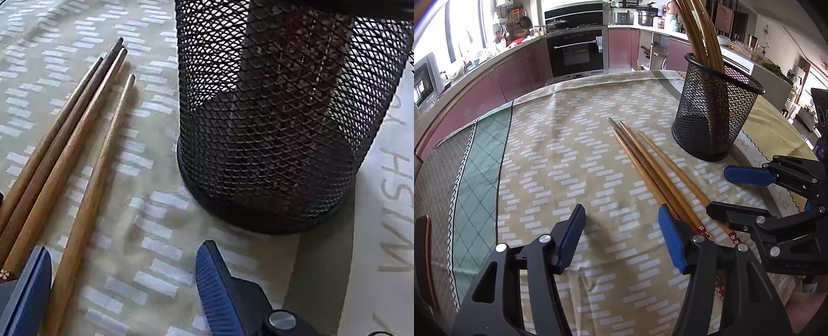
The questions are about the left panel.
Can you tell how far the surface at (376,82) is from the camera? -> Its depth is about 8.9 centimetres.
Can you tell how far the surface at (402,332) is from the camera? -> Its depth is about 11.1 centimetres.
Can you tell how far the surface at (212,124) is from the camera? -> Its depth is about 11.3 centimetres.
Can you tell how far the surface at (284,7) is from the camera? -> Its depth is about 6.9 centimetres.
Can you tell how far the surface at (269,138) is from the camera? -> Its depth is about 10.4 centimetres.
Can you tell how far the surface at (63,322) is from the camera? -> Its depth is about 10.9 centimetres.
